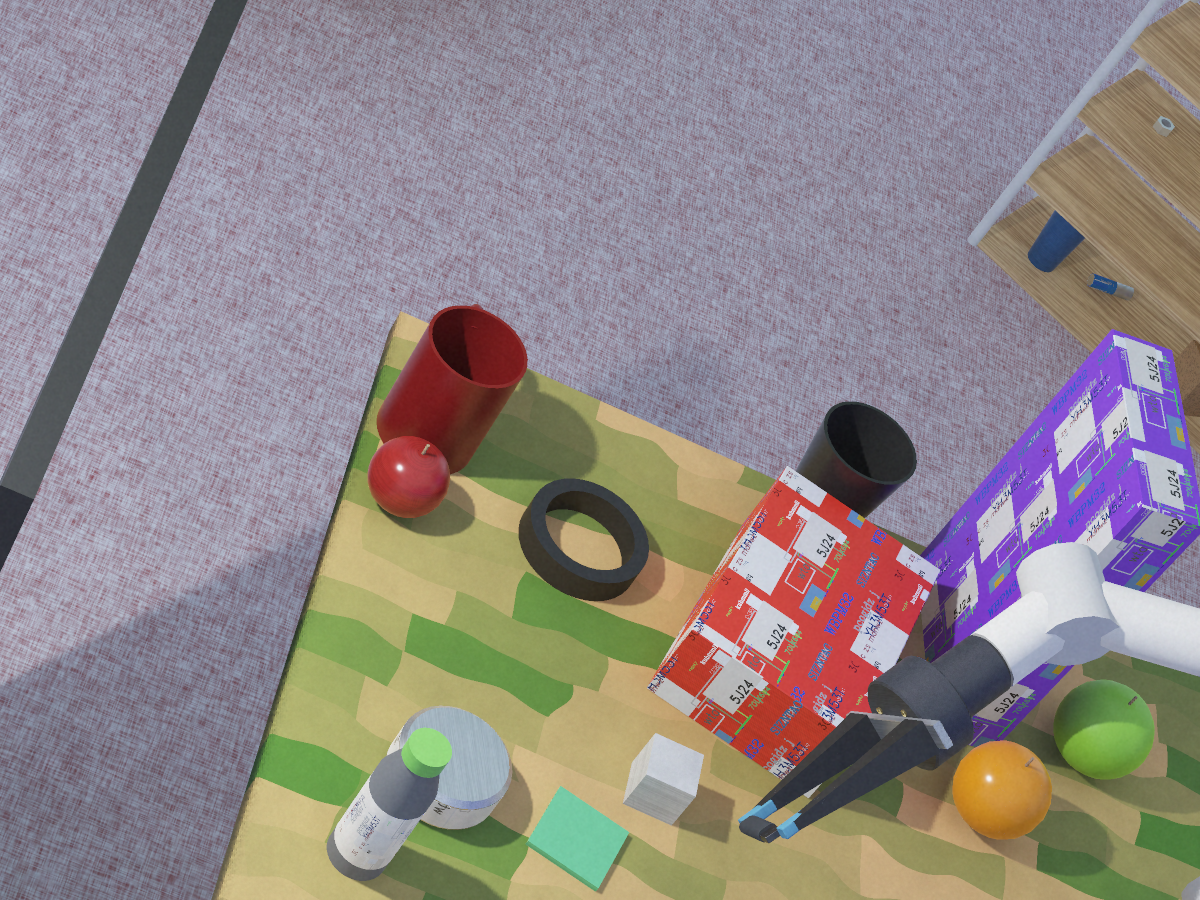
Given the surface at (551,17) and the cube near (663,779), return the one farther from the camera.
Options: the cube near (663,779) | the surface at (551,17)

the surface at (551,17)

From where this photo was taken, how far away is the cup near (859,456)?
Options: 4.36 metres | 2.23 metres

2.23 metres

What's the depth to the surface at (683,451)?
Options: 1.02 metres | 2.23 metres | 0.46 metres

2.23 metres

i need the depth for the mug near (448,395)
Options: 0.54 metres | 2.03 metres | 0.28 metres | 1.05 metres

2.03 metres

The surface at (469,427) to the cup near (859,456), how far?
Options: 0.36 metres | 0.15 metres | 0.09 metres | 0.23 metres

0.36 metres

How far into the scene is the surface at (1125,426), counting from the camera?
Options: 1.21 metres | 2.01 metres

2.01 metres

